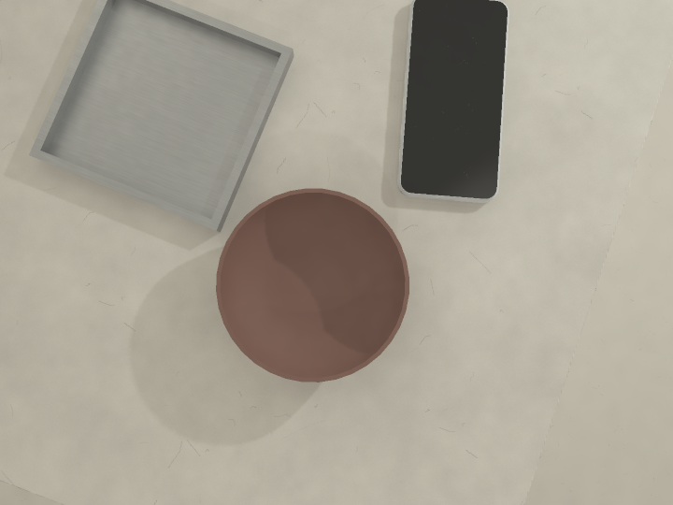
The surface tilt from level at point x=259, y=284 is 28 deg.
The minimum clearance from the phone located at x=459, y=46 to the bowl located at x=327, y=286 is 3.8 cm.
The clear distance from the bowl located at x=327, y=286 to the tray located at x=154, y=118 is 2.4 cm.
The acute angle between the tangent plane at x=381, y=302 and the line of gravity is 48 deg.
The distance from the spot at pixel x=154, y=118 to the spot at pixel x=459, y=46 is 24.4 cm.
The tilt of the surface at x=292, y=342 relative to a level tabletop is 36 deg.
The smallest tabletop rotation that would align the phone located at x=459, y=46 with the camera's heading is 5 deg.
